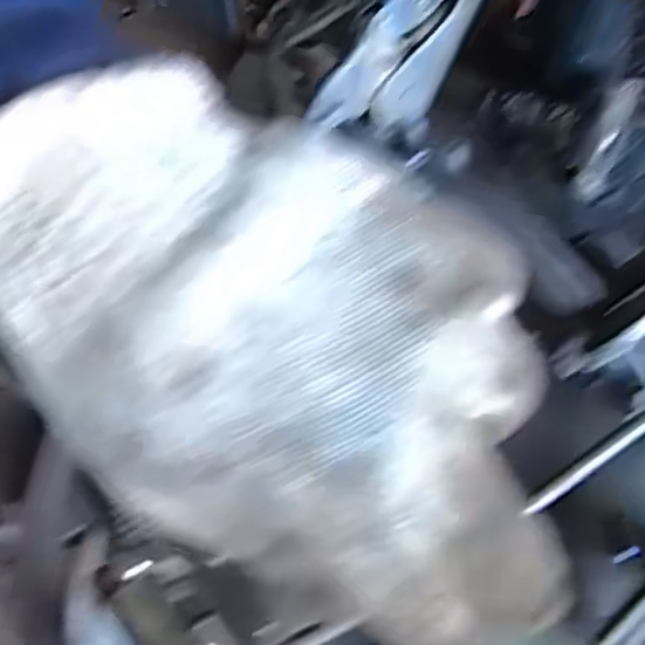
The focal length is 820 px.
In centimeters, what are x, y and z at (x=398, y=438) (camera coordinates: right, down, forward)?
(1.6, 2.4, 17.1)

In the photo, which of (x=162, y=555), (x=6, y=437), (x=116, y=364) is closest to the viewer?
(x=116, y=364)

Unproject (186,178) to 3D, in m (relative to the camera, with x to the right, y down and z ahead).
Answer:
(-0.028, -0.030, 0.171)

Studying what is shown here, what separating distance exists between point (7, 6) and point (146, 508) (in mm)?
117

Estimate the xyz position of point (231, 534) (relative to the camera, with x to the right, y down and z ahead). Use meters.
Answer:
(-0.020, 0.047, 0.189)

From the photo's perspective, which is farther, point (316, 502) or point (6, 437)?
point (6, 437)

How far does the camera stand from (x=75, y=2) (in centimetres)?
18.9

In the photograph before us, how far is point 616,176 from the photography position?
0.434m

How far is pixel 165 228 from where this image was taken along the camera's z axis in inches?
6.48

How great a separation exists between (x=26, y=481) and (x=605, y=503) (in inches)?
8.70

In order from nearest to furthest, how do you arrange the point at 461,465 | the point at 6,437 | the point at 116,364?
the point at 116,364 < the point at 461,465 < the point at 6,437

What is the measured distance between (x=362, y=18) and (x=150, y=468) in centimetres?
18.6

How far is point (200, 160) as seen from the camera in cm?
17.3

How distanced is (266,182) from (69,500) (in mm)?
199

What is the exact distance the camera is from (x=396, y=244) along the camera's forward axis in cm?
18.5

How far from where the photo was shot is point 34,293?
0.544 feet

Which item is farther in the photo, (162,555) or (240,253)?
(162,555)

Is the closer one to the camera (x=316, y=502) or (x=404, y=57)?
(x=316, y=502)

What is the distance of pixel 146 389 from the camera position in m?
0.163

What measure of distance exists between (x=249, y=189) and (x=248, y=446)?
0.053 m

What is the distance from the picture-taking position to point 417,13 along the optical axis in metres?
0.300

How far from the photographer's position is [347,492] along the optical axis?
169 millimetres

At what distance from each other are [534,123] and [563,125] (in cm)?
1.7
